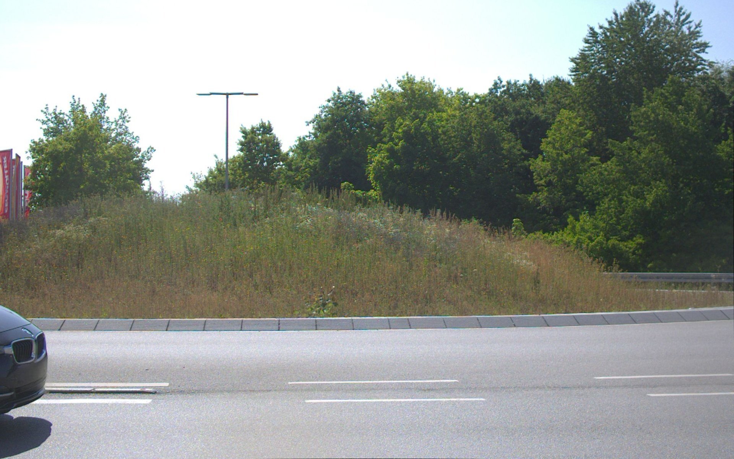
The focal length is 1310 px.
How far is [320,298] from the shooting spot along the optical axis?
2341 centimetres

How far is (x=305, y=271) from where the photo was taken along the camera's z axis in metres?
24.9

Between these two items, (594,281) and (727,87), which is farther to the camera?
(727,87)

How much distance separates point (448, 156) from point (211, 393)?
59.4 m

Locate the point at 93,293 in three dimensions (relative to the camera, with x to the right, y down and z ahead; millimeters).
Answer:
(-5210, 1318, 25161)

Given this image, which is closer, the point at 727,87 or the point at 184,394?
the point at 184,394

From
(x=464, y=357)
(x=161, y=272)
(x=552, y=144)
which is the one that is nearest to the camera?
(x=464, y=357)

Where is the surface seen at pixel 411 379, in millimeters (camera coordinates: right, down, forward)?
(449, 1463, 12491)

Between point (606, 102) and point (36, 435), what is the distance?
6656cm

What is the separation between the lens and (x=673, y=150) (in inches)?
2198

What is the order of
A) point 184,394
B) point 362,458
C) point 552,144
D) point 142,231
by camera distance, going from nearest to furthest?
point 362,458, point 184,394, point 142,231, point 552,144

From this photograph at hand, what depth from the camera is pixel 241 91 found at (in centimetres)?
5474

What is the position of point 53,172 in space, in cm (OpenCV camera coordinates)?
(-1836, -307, 7729)

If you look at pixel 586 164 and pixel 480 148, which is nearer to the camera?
pixel 586 164

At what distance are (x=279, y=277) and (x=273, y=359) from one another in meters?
10.4

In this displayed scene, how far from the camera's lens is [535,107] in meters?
73.6

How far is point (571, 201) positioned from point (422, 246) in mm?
41634

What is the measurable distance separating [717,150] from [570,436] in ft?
163

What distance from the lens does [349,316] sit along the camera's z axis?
19.4m

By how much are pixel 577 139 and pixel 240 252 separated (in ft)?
145

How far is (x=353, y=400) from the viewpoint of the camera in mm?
10853

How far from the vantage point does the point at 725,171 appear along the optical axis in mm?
55191

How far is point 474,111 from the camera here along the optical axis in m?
72.1
